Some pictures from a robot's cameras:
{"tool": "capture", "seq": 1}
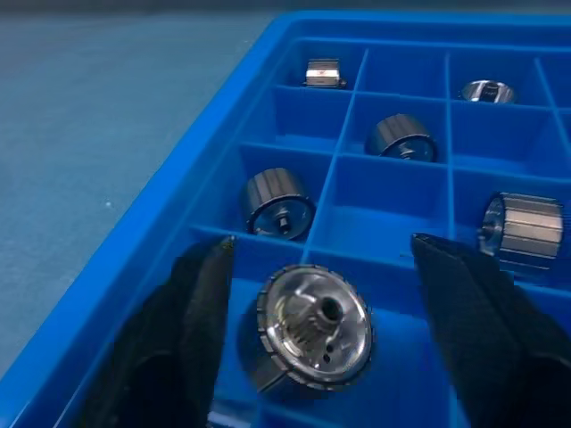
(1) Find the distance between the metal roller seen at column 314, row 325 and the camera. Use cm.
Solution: Roughly 11.2 centimeters from the viewpoint.
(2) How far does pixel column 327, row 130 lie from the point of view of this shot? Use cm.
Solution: Somewhere near 22.1 centimeters.
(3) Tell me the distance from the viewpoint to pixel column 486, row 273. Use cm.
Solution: Somewhere near 7.4 centimeters.
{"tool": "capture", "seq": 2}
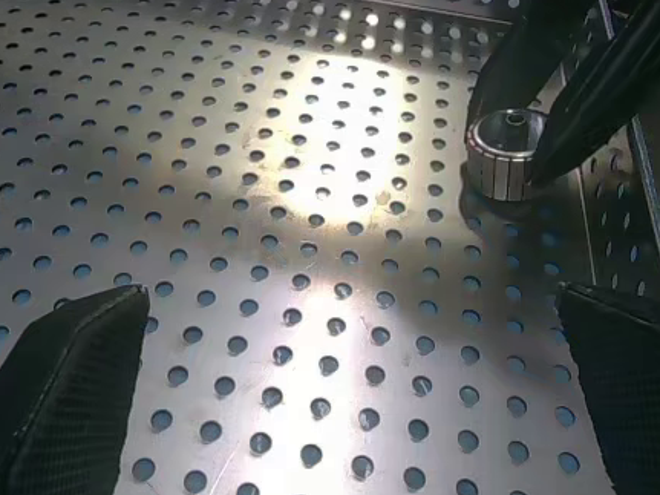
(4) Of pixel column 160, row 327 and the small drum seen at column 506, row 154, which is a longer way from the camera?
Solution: The small drum seen at column 506, row 154, by depth.
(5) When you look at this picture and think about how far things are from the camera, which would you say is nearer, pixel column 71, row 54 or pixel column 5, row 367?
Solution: Going with pixel column 5, row 367.
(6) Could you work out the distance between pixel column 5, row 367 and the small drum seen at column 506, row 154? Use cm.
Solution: 20.6 centimeters or so.
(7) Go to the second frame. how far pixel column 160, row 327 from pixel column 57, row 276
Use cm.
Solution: Looks like 4.4 centimeters.
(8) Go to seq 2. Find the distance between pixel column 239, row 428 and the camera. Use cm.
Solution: Around 17.9 centimeters.
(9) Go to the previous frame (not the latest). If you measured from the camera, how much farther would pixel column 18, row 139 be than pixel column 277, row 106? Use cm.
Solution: 7.8 centimeters farther.
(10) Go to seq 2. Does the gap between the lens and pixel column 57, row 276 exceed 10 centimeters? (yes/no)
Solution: yes
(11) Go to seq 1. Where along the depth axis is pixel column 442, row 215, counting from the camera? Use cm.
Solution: The depth is 15.8 centimeters.
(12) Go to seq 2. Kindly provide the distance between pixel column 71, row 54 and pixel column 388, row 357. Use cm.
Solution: Looks like 22.0 centimeters.
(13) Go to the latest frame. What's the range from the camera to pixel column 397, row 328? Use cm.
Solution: Somewhere near 20.7 centimeters.
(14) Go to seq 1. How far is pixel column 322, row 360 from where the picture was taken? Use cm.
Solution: 10.8 centimeters, roughly.
